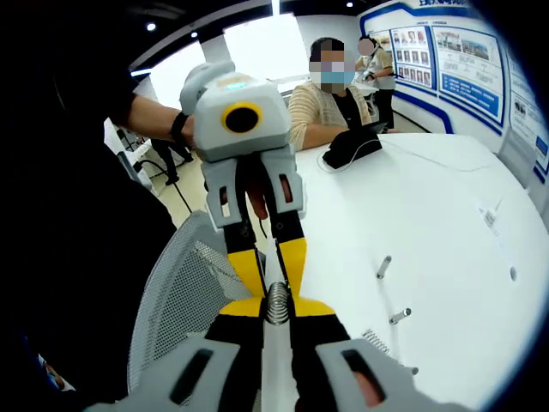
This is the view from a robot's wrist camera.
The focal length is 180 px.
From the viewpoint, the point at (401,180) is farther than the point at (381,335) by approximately 21.2 cm.
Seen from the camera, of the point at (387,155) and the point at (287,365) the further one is the point at (387,155).
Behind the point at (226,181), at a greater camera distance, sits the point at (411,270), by 10.2 cm.
